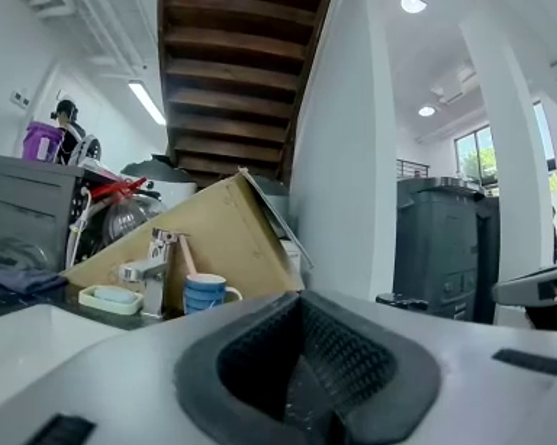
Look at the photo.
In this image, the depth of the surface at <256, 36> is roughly 1.322 metres.
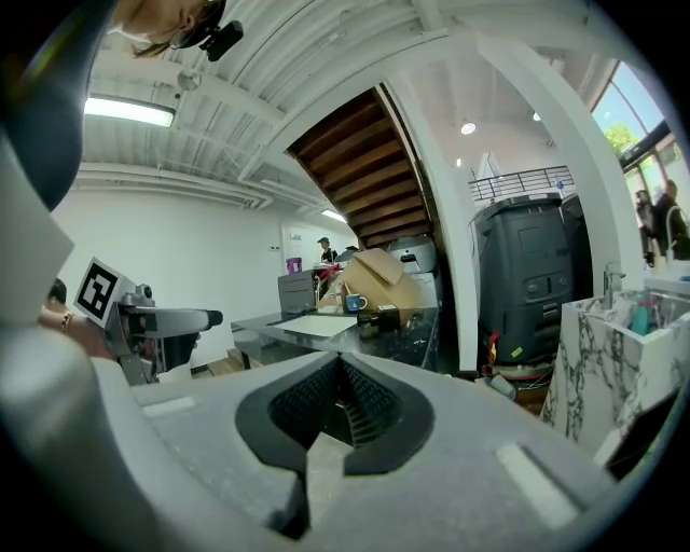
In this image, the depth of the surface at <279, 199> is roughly 3.061 metres.
